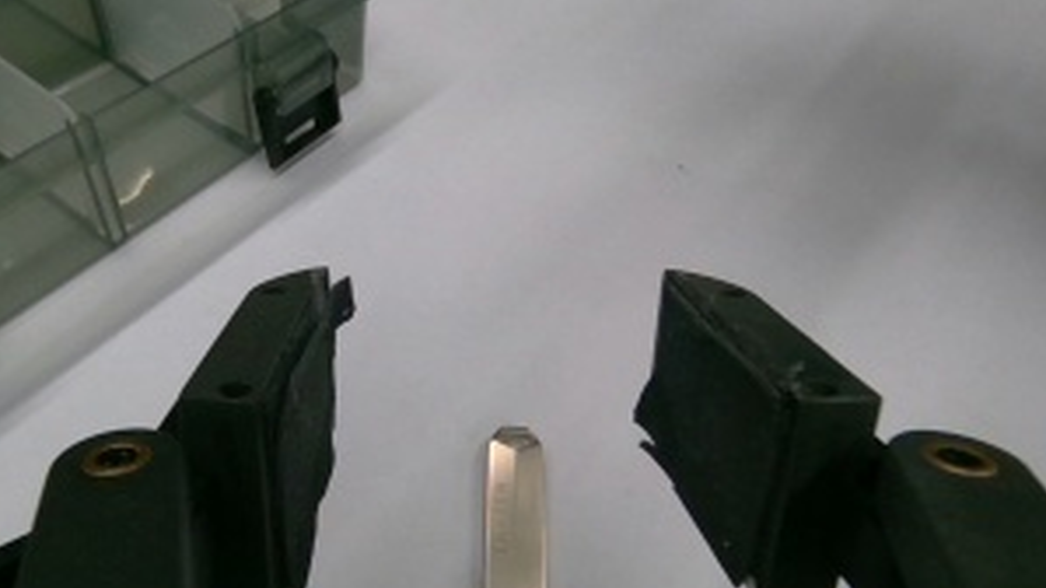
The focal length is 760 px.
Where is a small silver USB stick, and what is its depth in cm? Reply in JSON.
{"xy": [512, 519], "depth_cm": 15.9}
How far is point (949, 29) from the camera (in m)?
0.303
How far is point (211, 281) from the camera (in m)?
0.191
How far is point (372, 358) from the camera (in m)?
0.183
